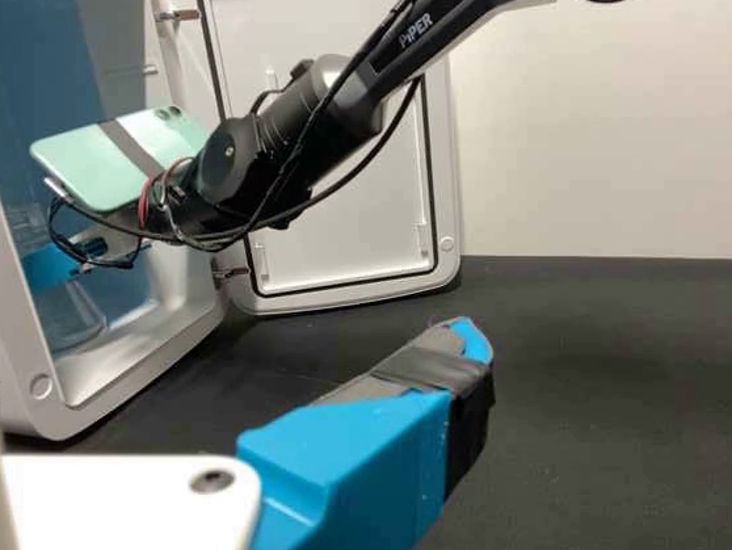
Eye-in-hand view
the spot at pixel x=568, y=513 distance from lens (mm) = 340
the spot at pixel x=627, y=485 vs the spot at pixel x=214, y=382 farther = spot at pixel x=214, y=382
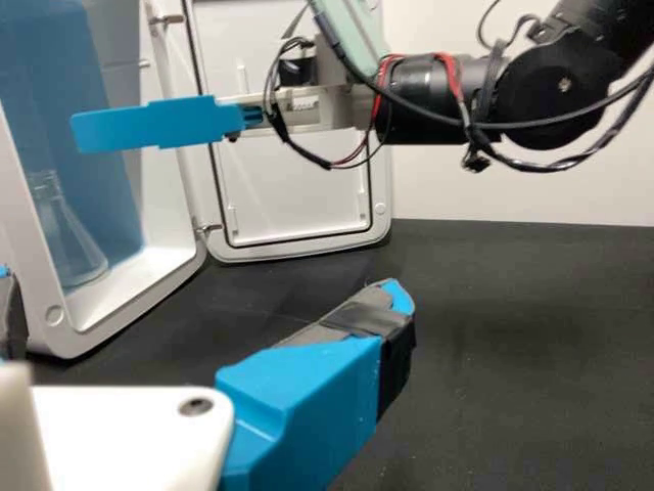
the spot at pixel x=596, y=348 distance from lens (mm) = 407
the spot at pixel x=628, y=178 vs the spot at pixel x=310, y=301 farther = spot at pixel x=628, y=178
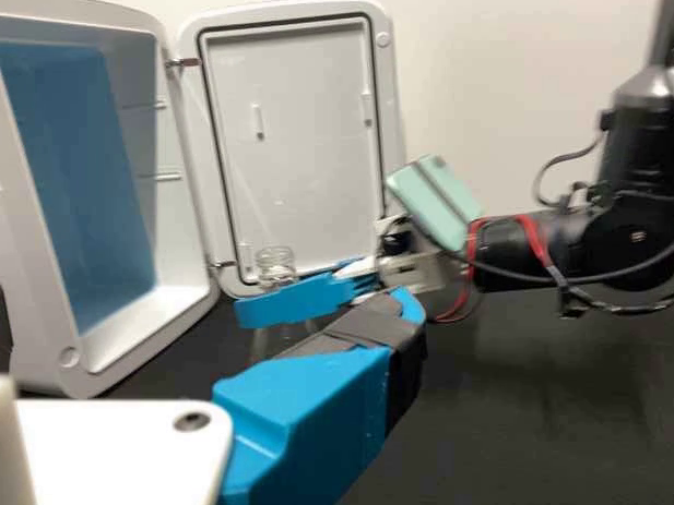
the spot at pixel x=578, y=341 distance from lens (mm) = 500
